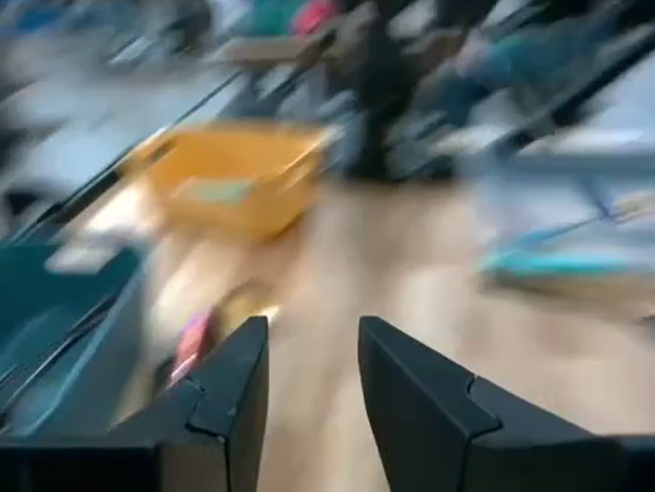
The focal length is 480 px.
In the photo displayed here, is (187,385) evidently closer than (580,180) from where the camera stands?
Yes

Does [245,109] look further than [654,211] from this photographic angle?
Yes

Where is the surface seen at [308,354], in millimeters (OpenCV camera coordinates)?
(-16, 85, 374)

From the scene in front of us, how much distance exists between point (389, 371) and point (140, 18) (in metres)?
5.818

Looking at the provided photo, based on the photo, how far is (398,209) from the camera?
1.901 ft

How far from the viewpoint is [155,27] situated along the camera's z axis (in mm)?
4979

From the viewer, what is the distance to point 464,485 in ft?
0.205

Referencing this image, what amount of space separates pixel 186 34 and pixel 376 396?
5.627 m

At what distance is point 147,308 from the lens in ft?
1.218

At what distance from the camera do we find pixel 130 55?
5.027m

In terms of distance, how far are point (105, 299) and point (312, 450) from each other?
0.220 m

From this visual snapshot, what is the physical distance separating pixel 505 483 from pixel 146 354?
0.365 meters

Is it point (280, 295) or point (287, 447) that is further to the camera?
point (280, 295)

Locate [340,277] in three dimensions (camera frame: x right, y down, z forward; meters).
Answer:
(0.011, 0.031, 0.463)

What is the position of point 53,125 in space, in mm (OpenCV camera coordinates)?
(-2176, -957, 3582)

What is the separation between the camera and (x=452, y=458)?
65 mm

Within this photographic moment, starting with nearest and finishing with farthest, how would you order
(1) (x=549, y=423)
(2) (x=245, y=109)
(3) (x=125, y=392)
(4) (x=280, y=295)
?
(1) (x=549, y=423) → (3) (x=125, y=392) → (4) (x=280, y=295) → (2) (x=245, y=109)

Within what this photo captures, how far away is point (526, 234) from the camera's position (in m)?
0.499

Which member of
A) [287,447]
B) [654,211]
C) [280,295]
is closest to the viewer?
[287,447]

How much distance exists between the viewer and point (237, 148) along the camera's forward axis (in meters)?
0.616

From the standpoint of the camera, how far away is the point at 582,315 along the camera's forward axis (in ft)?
1.351

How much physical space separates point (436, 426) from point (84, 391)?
257 millimetres

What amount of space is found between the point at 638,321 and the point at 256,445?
16.31 inches
